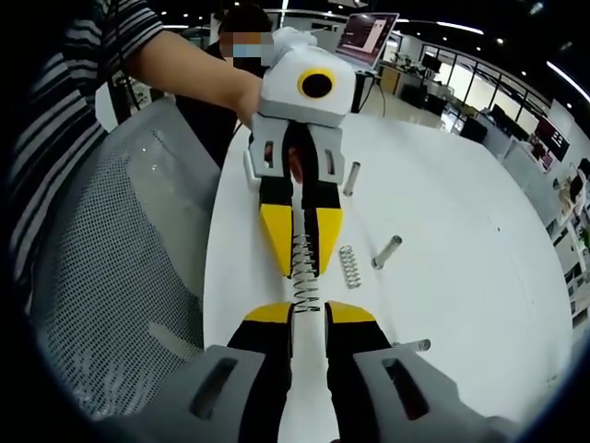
1. Work out how far point (177, 301) is from the camera's viewpoint.
7.3 inches
2. Depth-wise, which is further back, point (269, 230) or point (300, 190)?
point (300, 190)
3. does point (261, 100) sit closer to the lens than point (383, 281) does
yes
4. Which lies at the greater depth: point (324, 177) or point (455, 158)?
point (455, 158)
5. Between point (383, 281) and point (324, 177), how far is it?
5.9 inches
6. How distant is point (177, 301) from point (261, 100)?
9.2 inches
7. If I drew a straight line from point (269, 230) to point (455, 158), how long would it be?
25.7 inches
